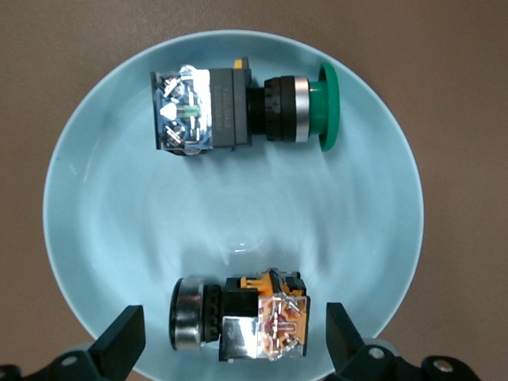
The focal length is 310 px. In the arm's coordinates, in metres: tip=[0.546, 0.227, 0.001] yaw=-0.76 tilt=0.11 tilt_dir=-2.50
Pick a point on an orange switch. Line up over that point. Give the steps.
Orange switch: at (242, 319)
Going straight down, the gripper lands at: (237, 310)
Offset right in the picture ≈ 0.004 m
Offset up in the picture ≈ 0.006 m (measured parallel to the ground, though from here the point appears below the landing spot)
Picture right, in the arm's axes = (cos(yaw), sin(yaw)) = (cos(-0.76), sin(-0.76)) = (0.725, -0.689)
Picture up, in the arm's axes = (-sin(yaw), cos(yaw)) = (0.689, 0.725)
Move = offset right · picture right + offset up · picture up = 0.004 · (0.725, -0.689) + 0.006 · (0.689, 0.725) = (0.007, 0.002) m
Goal = tip + move = (0.546, 0.227) + (0.007, 0.002) = (0.553, 0.229) m
Distance to move = √(0.007² + 0.002²) = 0.007 m
Lined up before the move (within 0.02 m)? 0.007 < 0.02, so yes
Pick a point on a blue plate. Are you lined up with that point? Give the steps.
Blue plate: at (95, 206)
Going straight down, the gripper lands at: (237, 310)
Offset right in the picture ≈ -0.075 m
Offset up in the picture ≈ 0.056 m
Picture right, in the arm's axes = (cos(yaw), sin(yaw)) = (cos(-0.76), sin(-0.76)) = (0.725, -0.689)
Picture up, in the arm's axes = (-sin(yaw), cos(yaw)) = (0.689, 0.725)
Move = offset right · picture right + offset up · picture up = -0.075 · (0.725, -0.689) + 0.056 · (0.689, 0.725) = (-0.016, 0.092) m
Goal = tip + move = (0.546, 0.227) + (-0.016, 0.092) = (0.530, 0.319) m
Distance to move = √((-0.016)² + 0.092²) = 0.093 m
Lined up (within 0.02 m)? 0.093 ≥ 0.02, so no
